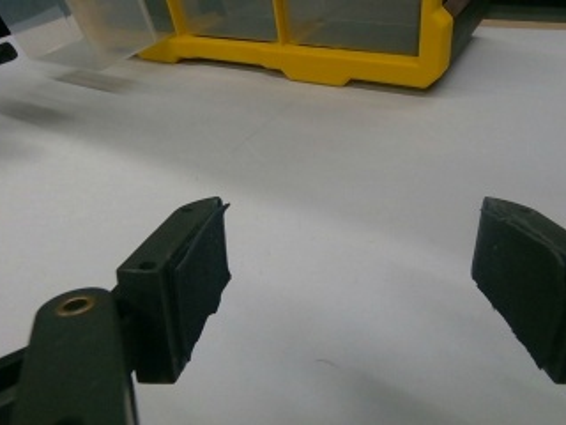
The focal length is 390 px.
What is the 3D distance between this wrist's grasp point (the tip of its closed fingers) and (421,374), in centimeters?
5.7

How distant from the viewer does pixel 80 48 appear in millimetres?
333

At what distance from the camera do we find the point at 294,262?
0.171 metres

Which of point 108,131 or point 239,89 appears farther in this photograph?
point 239,89

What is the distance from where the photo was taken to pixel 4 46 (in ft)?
0.898

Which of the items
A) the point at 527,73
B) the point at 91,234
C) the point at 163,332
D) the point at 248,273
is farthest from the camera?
the point at 527,73

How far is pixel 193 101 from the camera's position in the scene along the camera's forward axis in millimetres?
318

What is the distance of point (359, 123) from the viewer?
256 mm

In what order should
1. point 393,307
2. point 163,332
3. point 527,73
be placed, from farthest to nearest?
1. point 527,73
2. point 393,307
3. point 163,332

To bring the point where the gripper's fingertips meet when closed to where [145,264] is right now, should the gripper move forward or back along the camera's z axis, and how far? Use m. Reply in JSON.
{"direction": "back", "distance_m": 0.038}

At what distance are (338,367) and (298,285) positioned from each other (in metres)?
0.040

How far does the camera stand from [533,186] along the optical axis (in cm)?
18.3

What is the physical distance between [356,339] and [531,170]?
0.448 ft

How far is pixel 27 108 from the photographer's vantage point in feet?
1.155

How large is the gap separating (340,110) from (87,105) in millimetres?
217

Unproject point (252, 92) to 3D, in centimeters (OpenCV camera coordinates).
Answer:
(-2.4, -9.7, 31.5)

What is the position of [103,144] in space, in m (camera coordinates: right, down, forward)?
(-0.125, -0.048, 0.283)

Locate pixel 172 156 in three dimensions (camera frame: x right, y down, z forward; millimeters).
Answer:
(-71, -36, 257)

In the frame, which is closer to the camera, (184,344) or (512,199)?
(184,344)

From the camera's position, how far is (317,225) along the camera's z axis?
0.612ft

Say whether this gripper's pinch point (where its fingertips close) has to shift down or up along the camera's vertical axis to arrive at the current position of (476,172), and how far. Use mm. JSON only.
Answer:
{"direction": "up", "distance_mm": 28}

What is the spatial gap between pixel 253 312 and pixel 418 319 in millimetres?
64

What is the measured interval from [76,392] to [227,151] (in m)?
0.210

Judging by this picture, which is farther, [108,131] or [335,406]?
[108,131]

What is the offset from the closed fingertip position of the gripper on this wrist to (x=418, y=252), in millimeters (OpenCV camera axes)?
(40, 11, 53)

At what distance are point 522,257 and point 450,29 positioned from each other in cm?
21.2

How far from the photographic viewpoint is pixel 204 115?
0.295m
